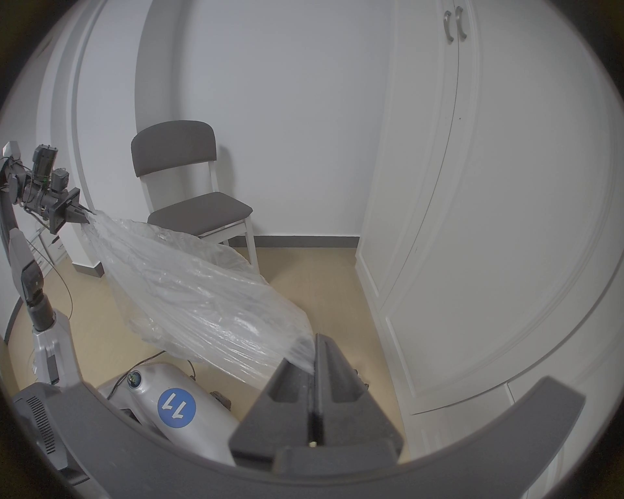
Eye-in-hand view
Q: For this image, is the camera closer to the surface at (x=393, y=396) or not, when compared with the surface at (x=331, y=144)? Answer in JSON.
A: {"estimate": true}
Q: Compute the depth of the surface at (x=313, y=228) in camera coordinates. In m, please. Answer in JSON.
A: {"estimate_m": 1.084}
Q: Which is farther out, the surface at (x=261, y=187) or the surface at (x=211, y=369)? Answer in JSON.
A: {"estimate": "surface at (x=261, y=187)"}
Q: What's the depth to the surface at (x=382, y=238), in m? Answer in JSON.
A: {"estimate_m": 0.646}
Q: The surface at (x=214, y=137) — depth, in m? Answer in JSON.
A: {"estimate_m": 0.637}
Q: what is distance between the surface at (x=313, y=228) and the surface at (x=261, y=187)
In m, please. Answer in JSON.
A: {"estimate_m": 0.409}
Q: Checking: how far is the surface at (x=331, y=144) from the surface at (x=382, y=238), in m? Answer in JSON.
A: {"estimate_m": 0.554}
